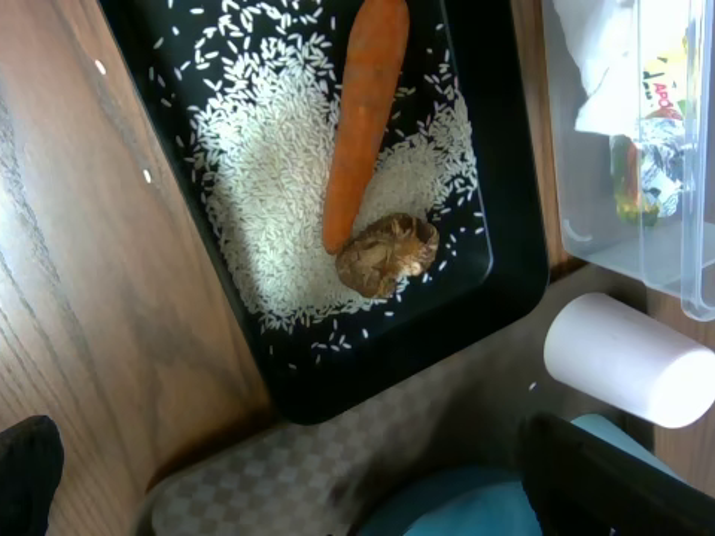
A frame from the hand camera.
Query: Which way should the white cup slide to reach the farther side edge of the photo, left or right?
Result: left
Query: After a left-right flip of the image, is the carrot to the right or left of the white cup?
Result: right
Query: Compared with the white cup, does the carrot have more room between it and the photo's bottom edge?
Result: yes
